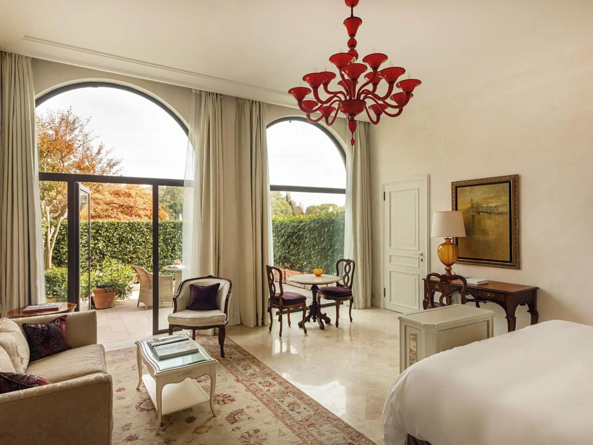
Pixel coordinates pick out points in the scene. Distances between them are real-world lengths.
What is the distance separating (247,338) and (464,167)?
3.63 meters

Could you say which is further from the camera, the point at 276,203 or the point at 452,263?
the point at 276,203

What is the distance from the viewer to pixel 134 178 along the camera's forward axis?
459 cm

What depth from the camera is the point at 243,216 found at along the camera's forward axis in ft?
16.9

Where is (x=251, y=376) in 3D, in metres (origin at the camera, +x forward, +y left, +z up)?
(3.50, 0.43, -1.46)

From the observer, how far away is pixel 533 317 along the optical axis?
4178mm

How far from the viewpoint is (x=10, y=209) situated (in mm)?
3692

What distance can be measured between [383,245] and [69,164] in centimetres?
469

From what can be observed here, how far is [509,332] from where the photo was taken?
2.68 m

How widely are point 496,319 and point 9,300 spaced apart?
18.0ft

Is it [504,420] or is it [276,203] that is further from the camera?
[276,203]

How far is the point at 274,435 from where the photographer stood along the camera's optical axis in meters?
2.53

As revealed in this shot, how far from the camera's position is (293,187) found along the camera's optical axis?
5.92 m

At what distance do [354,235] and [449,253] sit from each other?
179cm

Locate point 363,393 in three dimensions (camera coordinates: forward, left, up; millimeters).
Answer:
(3141, -565, -1448)

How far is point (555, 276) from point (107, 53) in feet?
17.6

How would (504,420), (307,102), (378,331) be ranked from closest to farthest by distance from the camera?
(504,420), (307,102), (378,331)

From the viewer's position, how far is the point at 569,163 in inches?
155

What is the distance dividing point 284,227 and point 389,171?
1987mm

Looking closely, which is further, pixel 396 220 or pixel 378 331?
pixel 396 220

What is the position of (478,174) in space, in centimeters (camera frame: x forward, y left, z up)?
(481, -236, 62)

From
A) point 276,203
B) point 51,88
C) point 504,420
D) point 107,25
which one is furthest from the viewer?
point 276,203

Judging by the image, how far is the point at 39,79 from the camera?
4.05 meters
